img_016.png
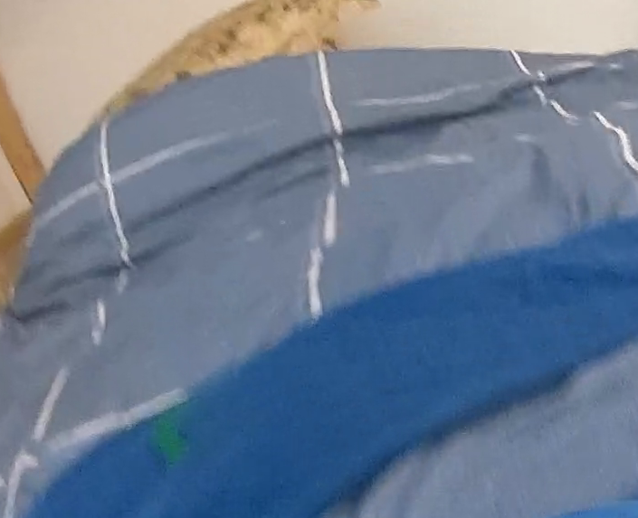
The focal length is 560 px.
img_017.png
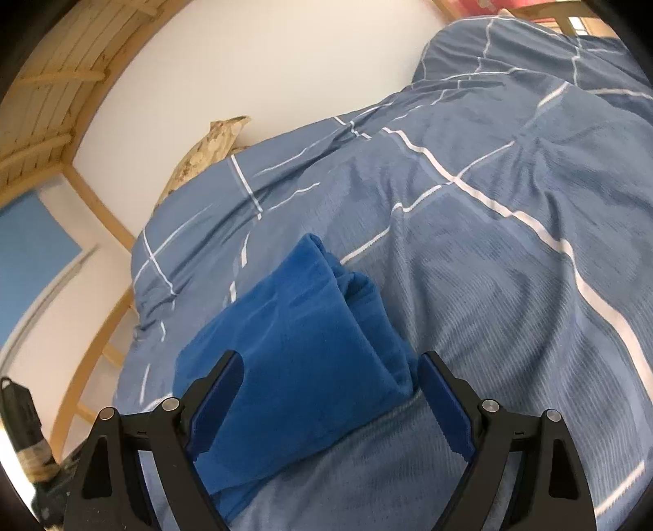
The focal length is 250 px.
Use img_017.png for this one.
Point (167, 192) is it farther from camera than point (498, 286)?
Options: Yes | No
Yes

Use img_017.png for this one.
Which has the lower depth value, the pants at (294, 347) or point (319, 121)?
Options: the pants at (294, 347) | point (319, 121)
the pants at (294, 347)

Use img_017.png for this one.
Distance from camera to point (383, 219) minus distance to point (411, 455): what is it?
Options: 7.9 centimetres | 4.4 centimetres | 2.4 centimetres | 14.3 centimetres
14.3 centimetres

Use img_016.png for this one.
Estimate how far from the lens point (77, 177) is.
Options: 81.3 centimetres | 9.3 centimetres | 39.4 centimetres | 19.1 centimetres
81.3 centimetres

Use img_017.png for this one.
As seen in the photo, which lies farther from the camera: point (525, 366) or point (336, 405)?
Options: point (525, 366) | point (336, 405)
point (336, 405)

